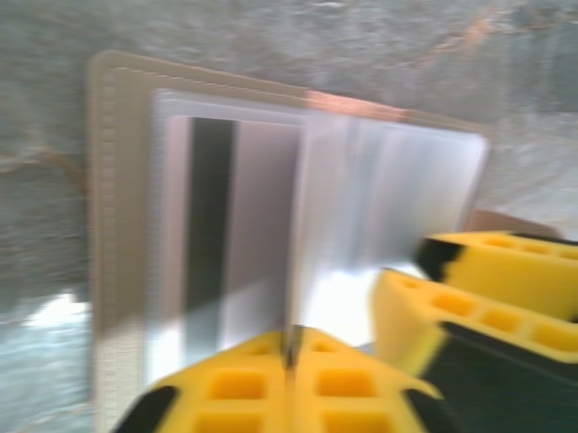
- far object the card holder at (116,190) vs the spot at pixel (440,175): The spot at pixel (440,175)
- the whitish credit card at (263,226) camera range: 4.4in
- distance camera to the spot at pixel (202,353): 4.5in
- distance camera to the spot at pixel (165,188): 3.7in
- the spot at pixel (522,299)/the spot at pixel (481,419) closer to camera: The spot at pixel (481,419)
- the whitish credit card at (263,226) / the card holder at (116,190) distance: 1.7in
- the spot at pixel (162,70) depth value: 3.4in
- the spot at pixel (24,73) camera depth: 2.9in
